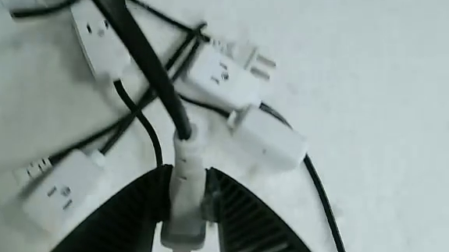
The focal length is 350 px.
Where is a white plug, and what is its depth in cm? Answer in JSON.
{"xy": [108, 58], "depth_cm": 23.8}
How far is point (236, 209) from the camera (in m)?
0.112
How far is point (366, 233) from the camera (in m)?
0.260
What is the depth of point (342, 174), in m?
0.266
